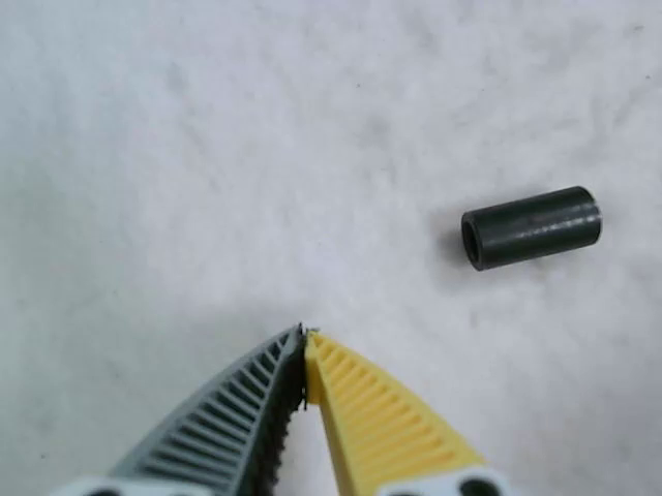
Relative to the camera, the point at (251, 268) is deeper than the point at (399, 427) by 2.3 in.
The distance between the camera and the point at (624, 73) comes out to 6.0 in.
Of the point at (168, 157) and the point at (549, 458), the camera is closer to the point at (549, 458).
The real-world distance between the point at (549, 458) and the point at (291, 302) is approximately 3.4 in.
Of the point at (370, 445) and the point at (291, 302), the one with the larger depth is the point at (291, 302).
